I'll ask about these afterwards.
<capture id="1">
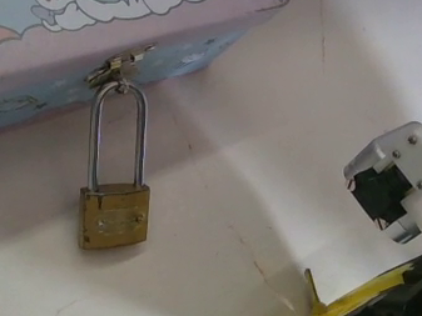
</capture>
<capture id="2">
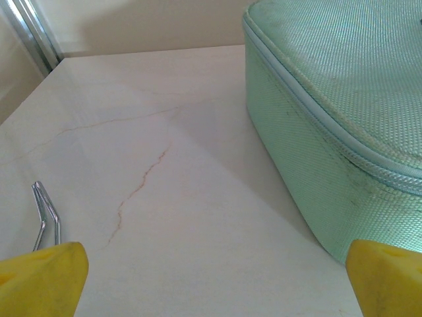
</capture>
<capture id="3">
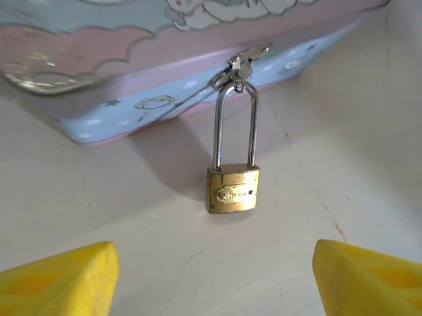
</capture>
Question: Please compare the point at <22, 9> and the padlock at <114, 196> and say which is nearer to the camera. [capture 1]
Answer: point at <22, 9>

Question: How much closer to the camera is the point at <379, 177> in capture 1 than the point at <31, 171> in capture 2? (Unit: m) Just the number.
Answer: 0.052

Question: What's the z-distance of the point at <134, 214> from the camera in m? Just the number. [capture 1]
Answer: 0.220

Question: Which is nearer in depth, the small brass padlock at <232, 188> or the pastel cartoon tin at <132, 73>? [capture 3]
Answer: pastel cartoon tin

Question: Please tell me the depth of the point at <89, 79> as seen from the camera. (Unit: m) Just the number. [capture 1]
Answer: 0.195

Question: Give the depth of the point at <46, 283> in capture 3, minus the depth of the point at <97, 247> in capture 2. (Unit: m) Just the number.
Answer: -0.112

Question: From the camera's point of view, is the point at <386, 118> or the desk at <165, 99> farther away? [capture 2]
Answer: desk at <165, 99>

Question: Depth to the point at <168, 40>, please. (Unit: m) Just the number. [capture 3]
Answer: 0.090

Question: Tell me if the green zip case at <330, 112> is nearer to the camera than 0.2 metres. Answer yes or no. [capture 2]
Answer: yes

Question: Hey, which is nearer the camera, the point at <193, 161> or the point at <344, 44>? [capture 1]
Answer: point at <193, 161>

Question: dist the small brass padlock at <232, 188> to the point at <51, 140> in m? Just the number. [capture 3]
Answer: 0.102

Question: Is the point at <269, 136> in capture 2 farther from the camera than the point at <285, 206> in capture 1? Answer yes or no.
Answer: no

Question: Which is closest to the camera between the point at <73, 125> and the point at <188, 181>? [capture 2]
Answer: point at <188, 181>

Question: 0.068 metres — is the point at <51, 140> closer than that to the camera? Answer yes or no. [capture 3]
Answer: no

